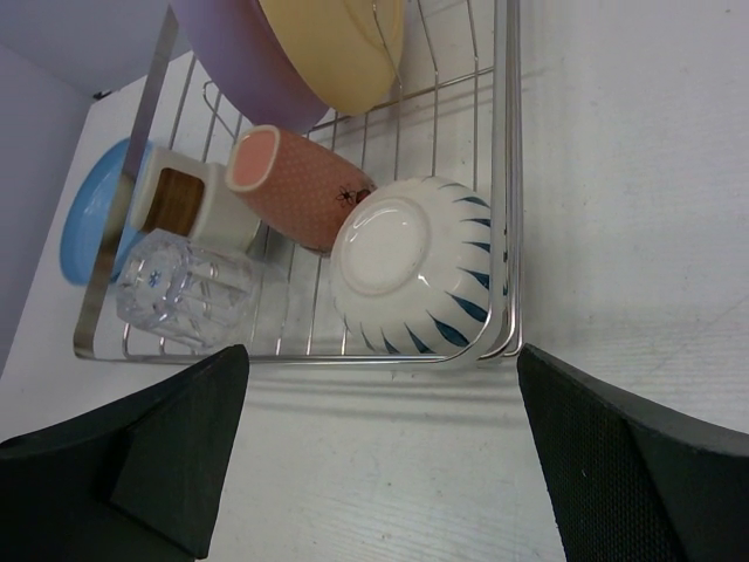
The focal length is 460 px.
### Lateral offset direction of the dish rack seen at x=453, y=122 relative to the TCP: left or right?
Right.

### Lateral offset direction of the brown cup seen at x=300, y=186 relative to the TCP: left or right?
Left.

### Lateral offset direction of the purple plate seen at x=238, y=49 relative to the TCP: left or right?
Left.

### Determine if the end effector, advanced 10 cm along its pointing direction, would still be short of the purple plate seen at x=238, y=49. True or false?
True.

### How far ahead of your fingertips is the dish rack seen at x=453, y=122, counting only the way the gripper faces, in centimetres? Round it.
Approximately 23 cm.

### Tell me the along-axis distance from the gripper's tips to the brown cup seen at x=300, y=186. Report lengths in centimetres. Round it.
Approximately 13 cm.

